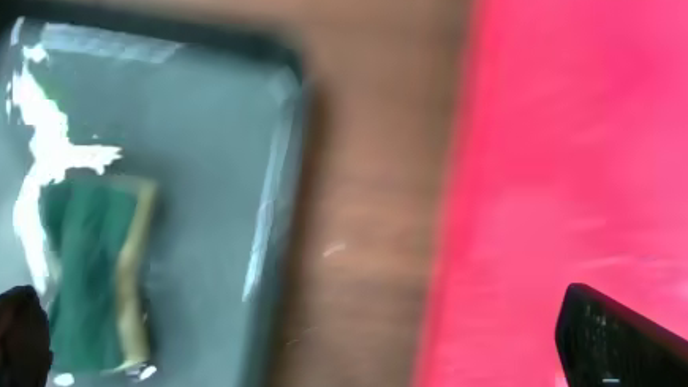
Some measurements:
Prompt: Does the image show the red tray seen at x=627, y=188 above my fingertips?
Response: Yes

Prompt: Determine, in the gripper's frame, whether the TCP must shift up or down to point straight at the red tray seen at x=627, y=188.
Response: Down

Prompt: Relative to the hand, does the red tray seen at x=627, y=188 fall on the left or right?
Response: Right

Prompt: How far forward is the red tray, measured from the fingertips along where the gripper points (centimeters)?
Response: ~17.7 cm

